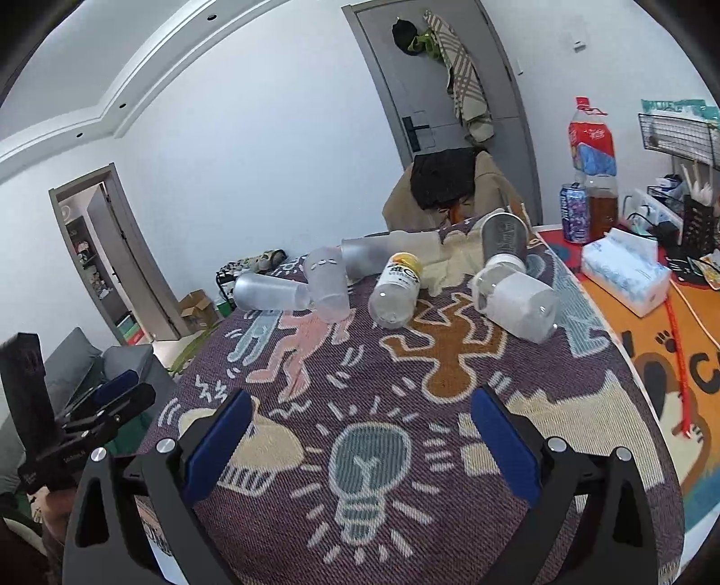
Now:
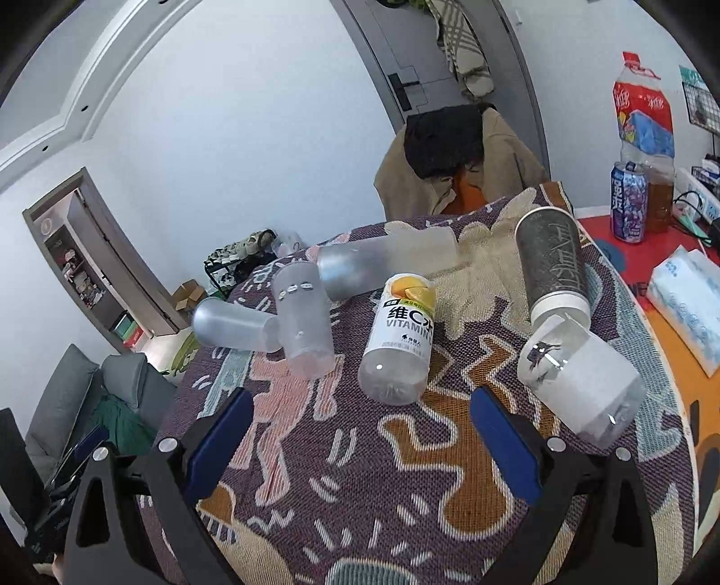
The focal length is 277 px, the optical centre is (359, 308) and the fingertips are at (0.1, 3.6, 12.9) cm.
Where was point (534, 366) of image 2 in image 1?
[479, 287]
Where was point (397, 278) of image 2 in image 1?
[397, 254]
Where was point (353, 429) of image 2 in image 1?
[361, 345]
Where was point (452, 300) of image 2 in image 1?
[434, 277]
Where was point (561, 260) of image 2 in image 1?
[504, 239]
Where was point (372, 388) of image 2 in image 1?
[377, 314]
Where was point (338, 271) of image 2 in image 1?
[355, 256]
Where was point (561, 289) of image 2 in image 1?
[501, 253]
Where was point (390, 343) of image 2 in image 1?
[391, 281]
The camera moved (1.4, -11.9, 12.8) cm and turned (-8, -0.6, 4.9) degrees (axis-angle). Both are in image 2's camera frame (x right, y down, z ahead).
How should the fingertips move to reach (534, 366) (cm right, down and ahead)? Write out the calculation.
In image 1: (479, 287)
Lens distortion: too large to triangulate
Depth ≈ 17.2 cm
Right of the camera ≈ 13.0 cm
Down from the camera ≈ 4.3 cm
Offset = (right, down, depth) - fingertips = (13.0, 4.3, 17.2) - (0.1, 3.6, 12.9) = (12.9, 0.7, 4.3) cm
Between the fingers? no
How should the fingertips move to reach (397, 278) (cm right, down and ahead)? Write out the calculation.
In image 1: (397, 254)
Lens distortion: small
Without the rotation = (397, 254) rotated by (8, 0.6, -4.9) degrees = (395, 209)
Parallax in y = 209 - 278 = -69 px
Pixels from centre = 209 - 308 = -99 px
Depth = (focal length × move down - pixels from centre × move ahead) / parallax = (277 × (-11.9) - (-99) × 12.8) / (-69) = (-3296.3 - (-1267.2)) / (-69) = -2029.1 / (-69) = 29.4 cm
Right of the camera = (x - centre x) × depth / focal length = (397 - 359) × 29.4 / 277 = 4.0 cm
Down from the camera = (y - centre y) × depth / focal length = (278 - 308) × 29.4 / 277 = -3.2 cm
Offset = (right, down, depth) - fingertips = (4.0, -3.2, 29.4) - (0.1, 3.6, 12.9) = (3.9, -6.8, 16.5) cm
Between the fingers? no
